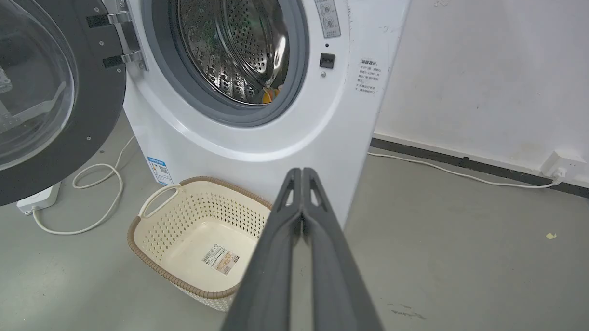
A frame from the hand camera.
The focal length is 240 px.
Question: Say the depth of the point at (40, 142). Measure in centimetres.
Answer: 35.9 cm

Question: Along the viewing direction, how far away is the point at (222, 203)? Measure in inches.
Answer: 25.8 in

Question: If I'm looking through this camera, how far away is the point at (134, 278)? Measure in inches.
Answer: 22.6 in

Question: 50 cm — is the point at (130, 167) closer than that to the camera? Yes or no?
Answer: no

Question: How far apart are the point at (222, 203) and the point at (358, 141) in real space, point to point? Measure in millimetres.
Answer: 420 mm

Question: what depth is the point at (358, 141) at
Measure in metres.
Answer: 0.416 m

